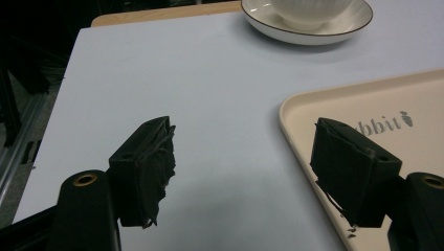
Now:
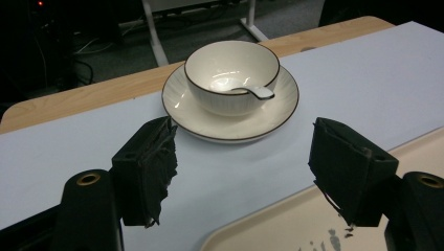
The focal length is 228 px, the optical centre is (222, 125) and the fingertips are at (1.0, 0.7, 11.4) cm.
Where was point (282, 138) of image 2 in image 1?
[351, 50]
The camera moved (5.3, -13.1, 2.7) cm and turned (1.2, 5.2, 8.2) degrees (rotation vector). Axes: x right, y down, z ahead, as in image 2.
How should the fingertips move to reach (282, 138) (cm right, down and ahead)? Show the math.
Same point in image 1: (351, 50)
Lens distortion: small
Without the rotation = (351, 50) rotated by (-1.2, -5.2, -8.2) degrees = (313, 43)
Disparity in y = 43 − 138 = -95 px
Pixels from centre = 43 − 125 = -82 px
Depth = (focal length × move down − pixels from centre × move ahead) / disparity = (228 × (-13.1) − (-82) × 2.7) / (-95) = (-2986.8 − (-221.4)) / (-95) = -2765.4 / (-95) = 29.1 cm
Right of the camera = (x − centre x) × depth / focal length = (282 − 222) × 29.1 / 228 = 7.7 cm
Down from the camera = (y − centre y) × depth / focal length = (138 − 125) × 29.1 / 228 = 1.7 cm
Offset = (right, down, depth) − fingertips = (7.7, 1.7, 29.1) − (1.0, 0.7, 11.4) = (6.7, 1.0, 17.7) cm
Would the fingertips close on that exact spot? no
